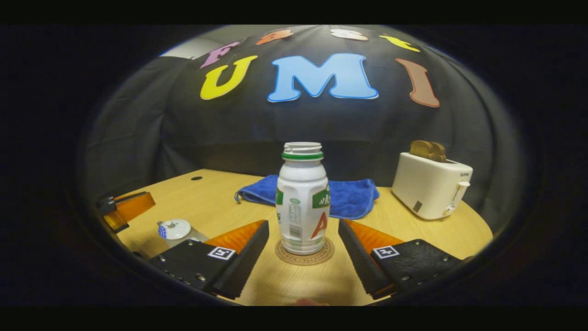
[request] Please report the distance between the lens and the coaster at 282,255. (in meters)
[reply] 0.172 m
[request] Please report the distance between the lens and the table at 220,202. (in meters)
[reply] 0.337 m
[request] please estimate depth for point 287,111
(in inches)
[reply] 16.9 in
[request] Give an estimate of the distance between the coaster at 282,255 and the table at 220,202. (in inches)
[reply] 10.0 in
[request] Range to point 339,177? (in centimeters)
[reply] 48.4 cm
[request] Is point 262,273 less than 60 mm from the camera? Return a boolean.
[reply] false
